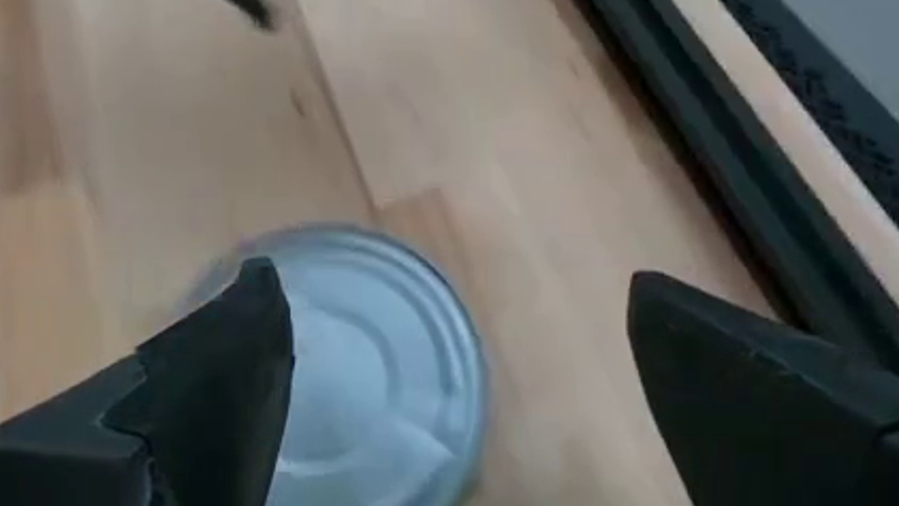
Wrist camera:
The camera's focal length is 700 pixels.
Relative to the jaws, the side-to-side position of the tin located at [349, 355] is 2.4 cm left.
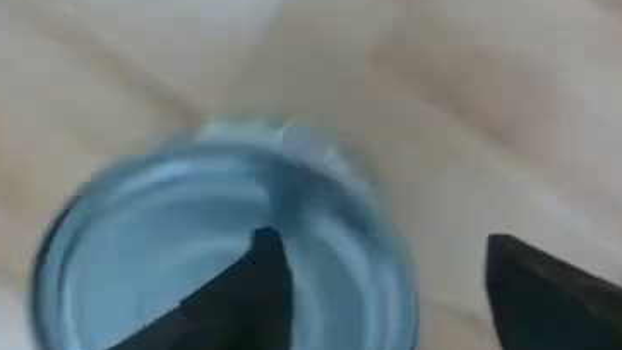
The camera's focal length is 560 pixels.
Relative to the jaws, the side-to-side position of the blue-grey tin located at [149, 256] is 4.9 cm left.
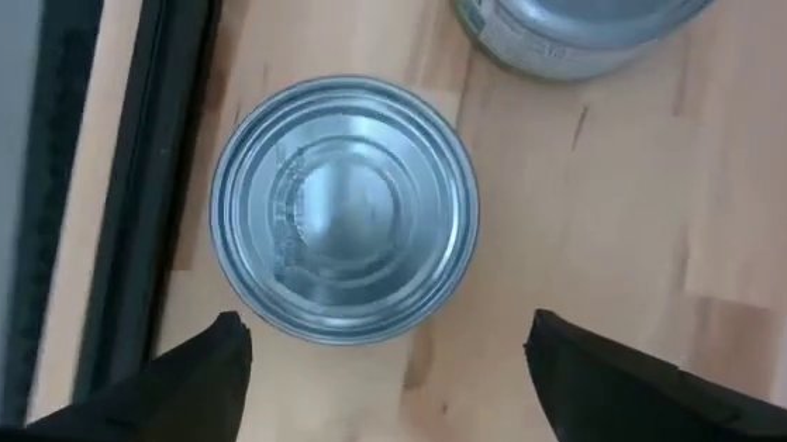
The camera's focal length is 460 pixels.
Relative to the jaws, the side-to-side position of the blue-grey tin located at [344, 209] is 1.1 cm left.
